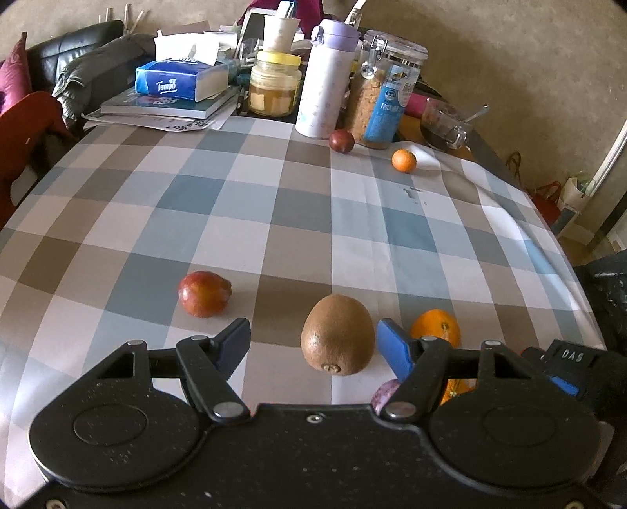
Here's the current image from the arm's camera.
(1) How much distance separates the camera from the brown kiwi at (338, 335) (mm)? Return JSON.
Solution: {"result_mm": 178}
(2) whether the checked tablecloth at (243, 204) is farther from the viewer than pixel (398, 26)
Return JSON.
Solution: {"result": false}
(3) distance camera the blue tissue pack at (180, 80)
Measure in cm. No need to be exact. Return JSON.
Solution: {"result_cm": 39}
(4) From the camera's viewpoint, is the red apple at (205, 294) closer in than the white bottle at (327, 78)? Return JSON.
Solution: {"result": true}
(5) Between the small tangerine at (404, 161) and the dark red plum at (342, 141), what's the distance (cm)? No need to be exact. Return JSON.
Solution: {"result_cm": 10}
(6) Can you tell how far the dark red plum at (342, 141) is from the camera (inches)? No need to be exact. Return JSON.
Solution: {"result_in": 16}
